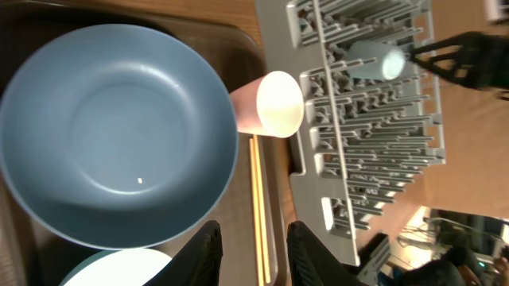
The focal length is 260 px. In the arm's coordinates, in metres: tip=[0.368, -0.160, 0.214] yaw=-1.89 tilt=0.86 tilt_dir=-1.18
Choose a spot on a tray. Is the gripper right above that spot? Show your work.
Tray: at (40, 257)
Going straight down, the gripper lands at: (112, 185)
Offset right in the image ≈ -0.053 m
Offset up in the image ≈ -0.060 m
Image right, in the arm's axes = (cos(yaw), sin(yaw)) = (cos(-1.89), sin(-1.89)) = (-0.314, -0.949)
Image up, in the arm's axes = (-sin(yaw), cos(yaw)) = (0.949, -0.314)
Move = offset right * image right + offset up * image up = -0.053 * (-0.314, -0.949) + (-0.060) * (0.949, -0.314) = (-0.040, 0.069) m
Goal = tip + move = (0.368, -0.160) + (-0.040, 0.069) = (0.328, -0.091) m
Distance to move = sqrt((-0.040)^2 + 0.069^2) = 0.080 m
Lined up (within 0.02 m)? 0.080 >= 0.02, so no
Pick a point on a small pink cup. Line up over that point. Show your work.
Small pink cup: at (267, 100)
Going straight down, the gripper lands at: (112, 185)
Offset right in the image ≈ 0.154 m
Offset up in the image ≈ 0.101 m
Image right, in the arm's axes = (cos(yaw), sin(yaw)) = (cos(-1.89), sin(-1.89)) = (-0.314, -0.949)
Image up, in the arm's axes = (-sin(yaw), cos(yaw)) = (0.949, -0.314)
Move = offset right * image right + offset up * image up = 0.154 * (-0.314, -0.949) + 0.101 * (0.949, -0.314) = (0.047, -0.178) m
Goal = tip + move = (0.368, -0.160) + (0.047, -0.178) = (0.415, -0.338) m
Distance to move = sqrt(0.047^2 + (-0.178)^2) = 0.184 m
Already lined up (within 0.02 m)? 0.184 >= 0.02, so no
